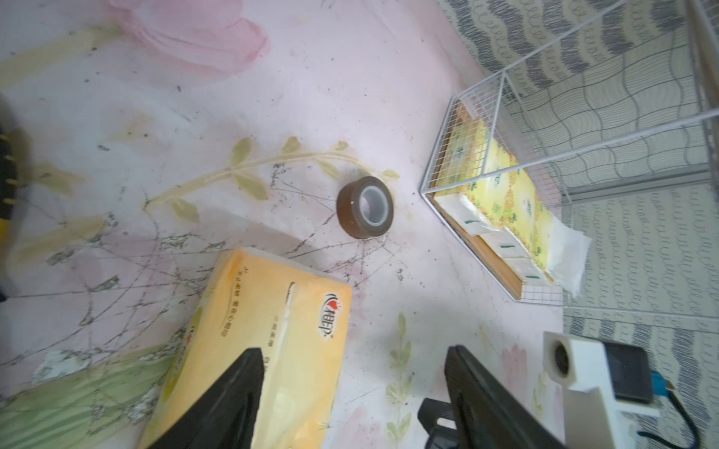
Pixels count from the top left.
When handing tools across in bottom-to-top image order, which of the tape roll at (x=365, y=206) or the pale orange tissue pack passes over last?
the tape roll
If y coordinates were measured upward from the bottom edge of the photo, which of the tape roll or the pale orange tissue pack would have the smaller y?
the pale orange tissue pack
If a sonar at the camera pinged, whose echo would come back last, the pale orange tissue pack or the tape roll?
the tape roll
